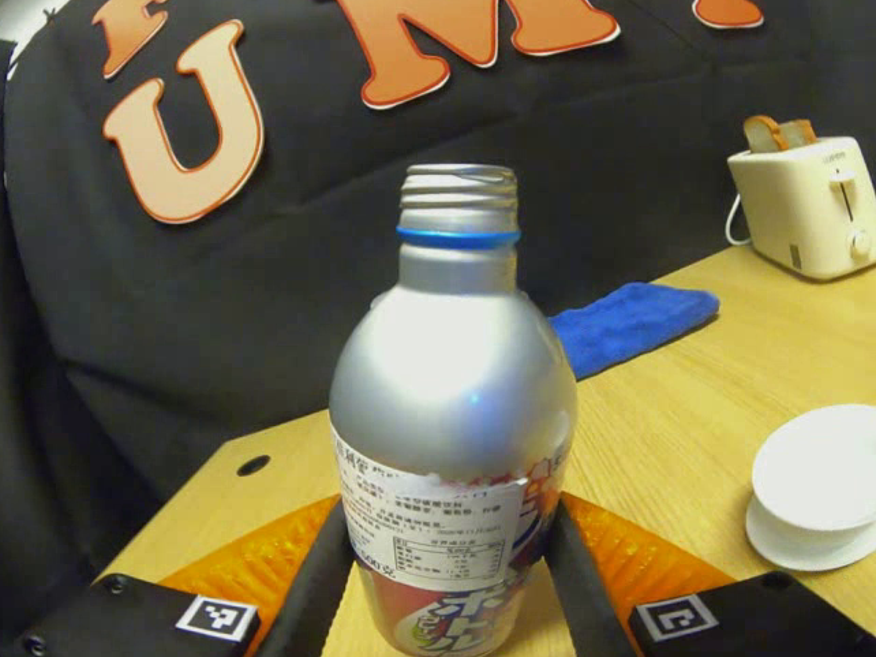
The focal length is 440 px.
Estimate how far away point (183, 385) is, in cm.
58.7
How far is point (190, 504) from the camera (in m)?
0.414
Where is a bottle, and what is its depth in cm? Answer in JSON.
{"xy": [455, 389], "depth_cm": 8.2}
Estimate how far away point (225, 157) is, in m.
0.490
